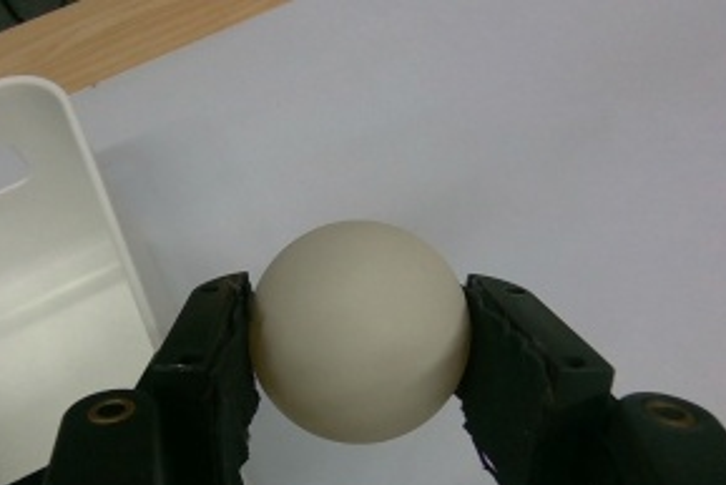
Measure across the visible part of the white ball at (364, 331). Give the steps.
Actual span: about 3.8 cm
Endpoints: (252, 331), (468, 331)
Apparent span = 468 - 252 = 216 px
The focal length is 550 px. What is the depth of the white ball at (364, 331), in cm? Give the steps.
Depth = focal length * actual span / apparent span = 550 * 3.8 / 216 = 9.7 cm
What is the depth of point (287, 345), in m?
0.09
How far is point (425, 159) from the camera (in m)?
0.27
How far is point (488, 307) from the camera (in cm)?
9.3
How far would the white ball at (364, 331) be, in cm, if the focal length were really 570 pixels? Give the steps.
Depth = focal length * actual span / apparent span = 570 * 3.8 / 216 = 10.0 cm
